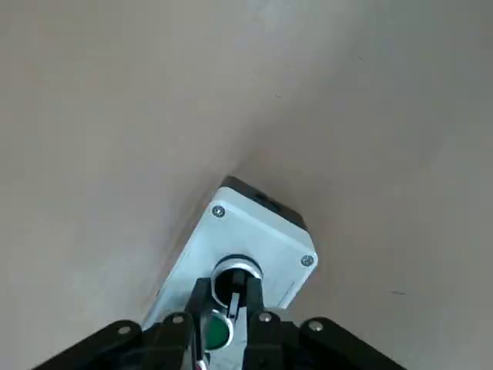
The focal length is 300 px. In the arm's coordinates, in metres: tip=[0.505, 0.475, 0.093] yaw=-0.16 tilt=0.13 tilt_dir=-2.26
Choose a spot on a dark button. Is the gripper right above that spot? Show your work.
Dark button: pixel (236, 271)
Going straight down, the gripper lands at: (231, 290)
Gap right in the image ~ 0.003 m
Gap up in the image ~ 0.009 m
Image right, in the arm's axes = (cos(yaw), sin(yaw)) = (cos(-0.16), sin(-0.16)) = (0.987, -0.159)
Image up, in the arm's axes = (-sin(yaw), cos(yaw)) = (0.159, 0.987)
Move = gap right * image right + gap up * image up = 0.003 * (0.987, -0.159) + 0.009 * (0.159, 0.987) = (0.004, 0.008) m
Target = tip + move = (0.505, 0.475) + (0.004, 0.008) = (0.509, 0.483) m
Distance to move = sqrt(0.004**2 + 0.008**2) = 0.009 m
Lined up (within 0.02 m)? 0.009 < 0.02, so yes
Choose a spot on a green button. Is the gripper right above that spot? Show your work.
Green button: pixel (217, 332)
Going straight down, the gripper lands at: (231, 290)
Gap right in the image ~ -0.008 m
Gap up in the image ~ -0.028 m
Image right, in the arm's axes = (cos(yaw), sin(yaw)) = (cos(-0.16), sin(-0.16)) = (0.987, -0.159)
Image up, in the arm's axes = (-sin(yaw), cos(yaw)) = (0.159, 0.987)
Move = gap right * image right + gap up * image up = -0.008 * (0.987, -0.159) + (-0.028) * (0.159, 0.987) = (-0.012, -0.026) m
Target = tip + move = (0.505, 0.475) + (-0.012, -0.026) = (0.493, 0.449) m
Distance to move = sqrt((-0.012)**2 + (-0.026)**2) = 0.029 m
Lined up (within 0.02 m)? 0.029 >= 0.02, so no
